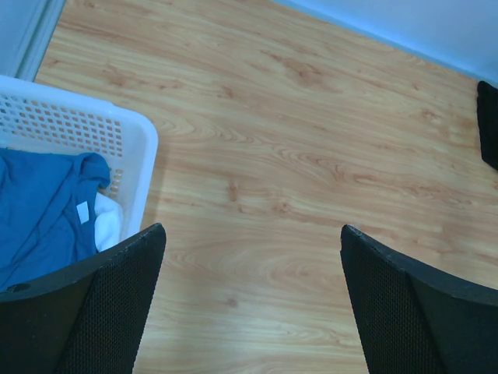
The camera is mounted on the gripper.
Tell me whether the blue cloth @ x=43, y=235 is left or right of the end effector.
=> left
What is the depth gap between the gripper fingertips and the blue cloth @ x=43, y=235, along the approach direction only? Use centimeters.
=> 11.6
